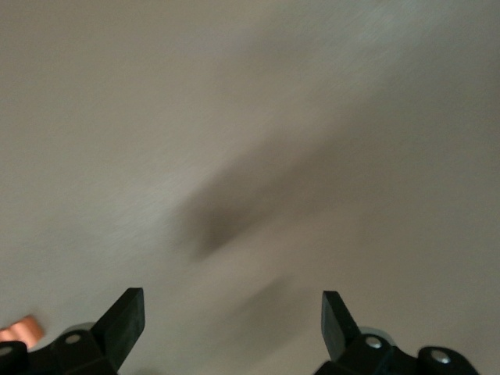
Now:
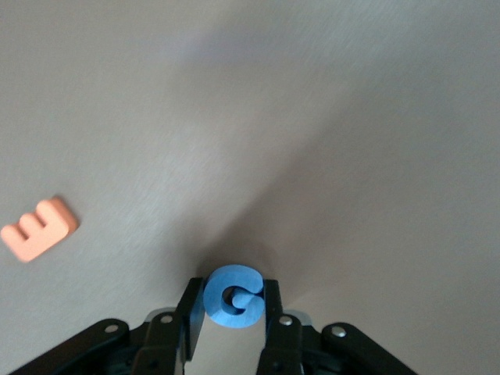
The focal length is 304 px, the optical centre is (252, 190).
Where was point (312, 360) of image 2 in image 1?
on the gripper
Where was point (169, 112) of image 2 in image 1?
[103, 276]
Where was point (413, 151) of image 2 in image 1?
[268, 320]
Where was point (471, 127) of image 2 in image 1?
[309, 310]
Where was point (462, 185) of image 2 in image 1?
[302, 345]
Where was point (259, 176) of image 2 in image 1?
[162, 323]
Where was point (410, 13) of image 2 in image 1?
[268, 235]
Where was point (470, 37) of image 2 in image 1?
[309, 254]
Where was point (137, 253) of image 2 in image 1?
hidden
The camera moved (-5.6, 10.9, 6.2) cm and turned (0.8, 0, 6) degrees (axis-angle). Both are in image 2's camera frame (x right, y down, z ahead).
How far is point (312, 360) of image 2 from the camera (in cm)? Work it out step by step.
Same point in image 1: it moves with the camera, so can't triangulate
Depth ≈ 10.6 cm
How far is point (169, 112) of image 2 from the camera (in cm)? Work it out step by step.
Same point in image 1: (103, 276)
Lens distortion: small
Corrected for the turn = (103, 276) rotated by (-0.8, 0, -6) degrees = (112, 296)
Disparity in y = 296 − 112 = 184 px
Pixels from centre = 296 − 190 = 106 px
Depth = (focal length × move down − pixels from centre × move ahead) / disparity = (304 × 10.9 − 106 × 6.2) / 184 = (3313.6 − 657.2) / 184 = 2656.4 / 184 = 14.4 cm
